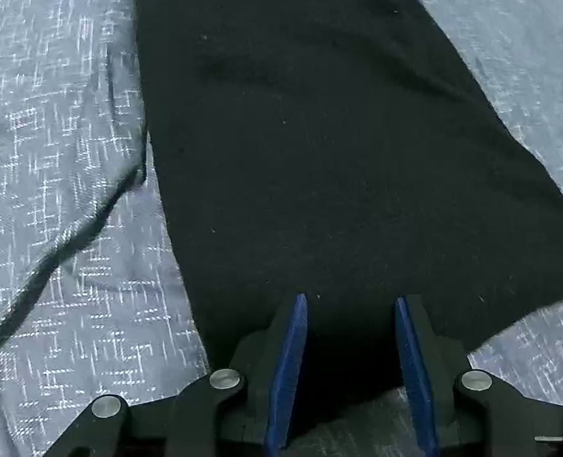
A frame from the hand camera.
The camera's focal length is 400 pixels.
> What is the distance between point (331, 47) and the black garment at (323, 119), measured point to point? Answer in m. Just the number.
0.061
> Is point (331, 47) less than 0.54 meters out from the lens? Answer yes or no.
yes
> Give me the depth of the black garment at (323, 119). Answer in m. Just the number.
0.188
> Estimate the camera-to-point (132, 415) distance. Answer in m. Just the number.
0.073
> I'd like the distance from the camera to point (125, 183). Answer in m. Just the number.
0.198
